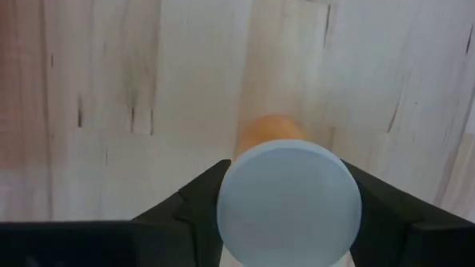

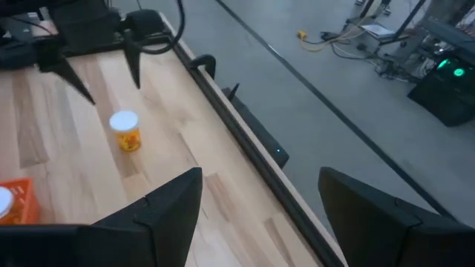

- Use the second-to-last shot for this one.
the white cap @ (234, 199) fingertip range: 3.9 cm
